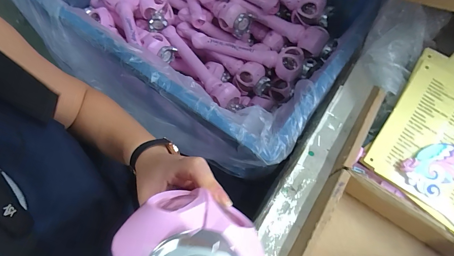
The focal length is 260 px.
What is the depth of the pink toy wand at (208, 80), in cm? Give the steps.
Edges: (162, 32), (237, 106)
Physical span ≈ 31.4 cm
Span in the image = √((237 - 162)² + (106 - 32)²) = 105 px
Distance = focal length × physical span / span in the image = 260 × 31.4 / 105 = 77.8 cm
